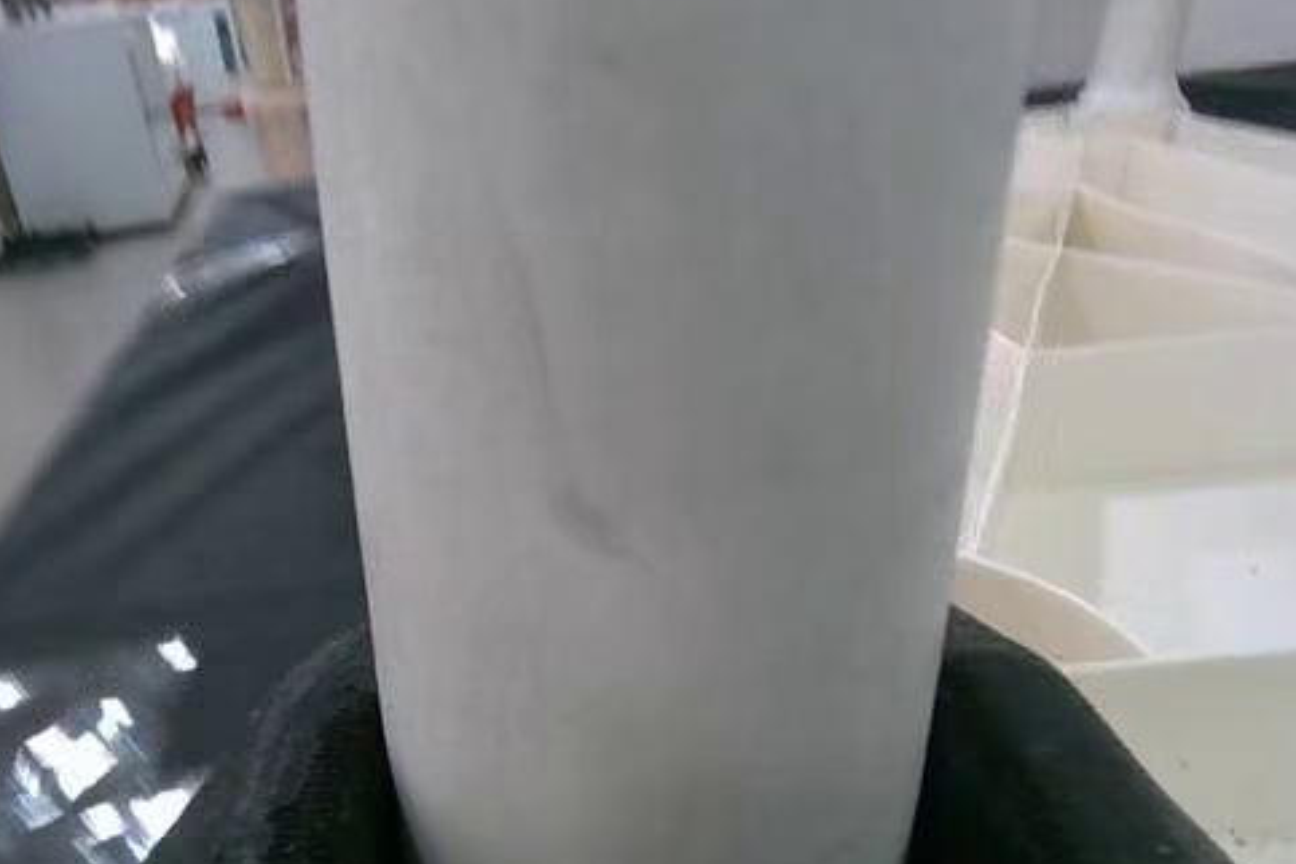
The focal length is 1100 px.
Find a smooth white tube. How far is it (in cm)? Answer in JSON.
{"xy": [664, 154], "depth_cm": 5.2}
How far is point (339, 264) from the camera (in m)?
0.061
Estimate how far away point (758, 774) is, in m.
0.061
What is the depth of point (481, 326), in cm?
5.5
